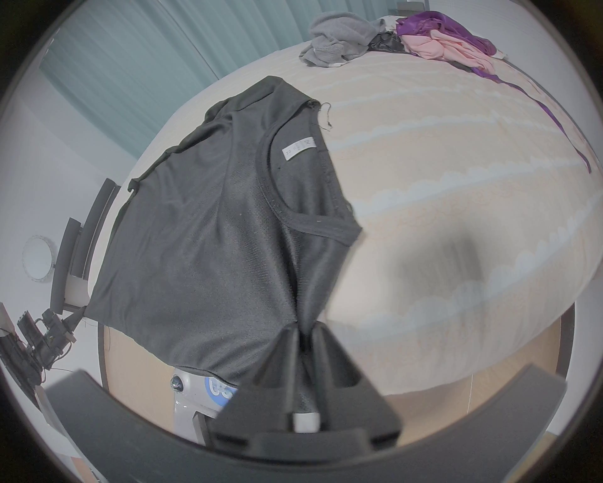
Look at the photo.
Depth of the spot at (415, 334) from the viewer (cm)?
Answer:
7.1 centimeters.
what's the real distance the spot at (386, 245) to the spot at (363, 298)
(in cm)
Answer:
3.5 centimeters.
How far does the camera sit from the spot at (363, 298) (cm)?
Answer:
8.8 centimeters.
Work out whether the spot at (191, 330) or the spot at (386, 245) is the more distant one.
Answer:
The spot at (191, 330).
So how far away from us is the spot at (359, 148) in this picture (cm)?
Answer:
12.7 centimeters.
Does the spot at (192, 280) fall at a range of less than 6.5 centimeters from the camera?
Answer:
No.
